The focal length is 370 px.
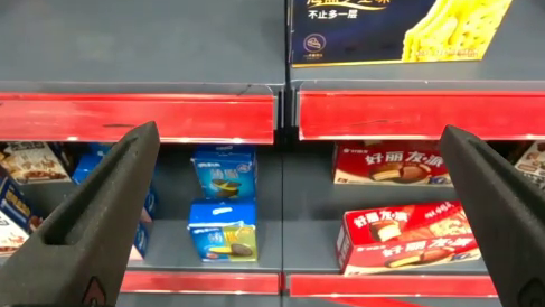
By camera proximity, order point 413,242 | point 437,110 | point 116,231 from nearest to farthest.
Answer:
point 116,231 → point 437,110 → point 413,242

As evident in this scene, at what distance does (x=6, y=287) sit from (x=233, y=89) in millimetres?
261

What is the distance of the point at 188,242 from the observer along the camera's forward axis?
635 millimetres

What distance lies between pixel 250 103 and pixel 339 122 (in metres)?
0.077

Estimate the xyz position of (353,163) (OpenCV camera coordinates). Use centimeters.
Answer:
(14.5, 1.7, 66.7)

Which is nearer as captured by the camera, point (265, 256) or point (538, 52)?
point (538, 52)

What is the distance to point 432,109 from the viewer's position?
0.302 metres

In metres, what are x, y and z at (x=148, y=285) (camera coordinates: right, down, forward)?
(-0.213, 0.225, 0.628)

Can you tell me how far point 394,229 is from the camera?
1.786 ft

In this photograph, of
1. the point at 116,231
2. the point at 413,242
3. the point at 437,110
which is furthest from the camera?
the point at 413,242

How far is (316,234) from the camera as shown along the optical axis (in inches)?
25.67

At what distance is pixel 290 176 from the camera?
724mm

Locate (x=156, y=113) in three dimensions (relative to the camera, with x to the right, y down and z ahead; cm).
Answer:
(-10.0, -3.4, 31.2)

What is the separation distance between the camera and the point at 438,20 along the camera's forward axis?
28.0 cm

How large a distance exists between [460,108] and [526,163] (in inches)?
16.31

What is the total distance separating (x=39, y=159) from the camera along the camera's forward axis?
660mm

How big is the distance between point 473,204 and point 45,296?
0.349ft

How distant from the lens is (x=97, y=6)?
0.375 meters

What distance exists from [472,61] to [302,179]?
445 millimetres

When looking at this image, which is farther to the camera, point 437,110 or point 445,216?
point 445,216

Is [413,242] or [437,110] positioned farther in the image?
[413,242]

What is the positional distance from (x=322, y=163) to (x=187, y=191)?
0.272 metres

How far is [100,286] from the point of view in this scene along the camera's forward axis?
0.080 meters
